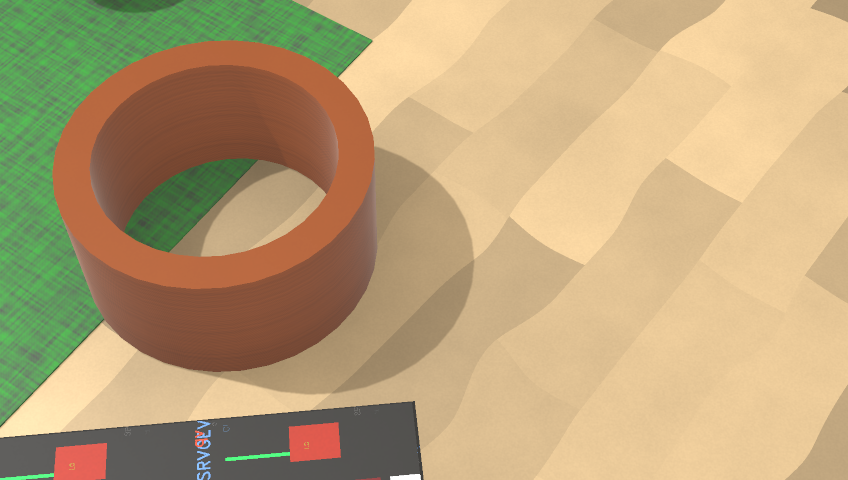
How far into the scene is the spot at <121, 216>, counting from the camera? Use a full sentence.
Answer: The spot at <121, 216> is at a depth of 410 mm.
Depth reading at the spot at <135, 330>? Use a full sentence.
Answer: From the lens, the spot at <135, 330> is about 376 mm away.
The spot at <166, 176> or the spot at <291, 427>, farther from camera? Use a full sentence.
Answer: Between the spot at <166, 176> and the spot at <291, 427>, the object deeper in the scene is the spot at <166, 176>.
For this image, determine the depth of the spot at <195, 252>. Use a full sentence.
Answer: From the viewpoint of this photo, the spot at <195, 252> is 411 mm away.
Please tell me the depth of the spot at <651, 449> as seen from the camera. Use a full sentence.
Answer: Relative to the camera, the spot at <651, 449> sits at a depth of 371 mm.
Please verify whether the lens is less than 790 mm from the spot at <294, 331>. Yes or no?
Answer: yes
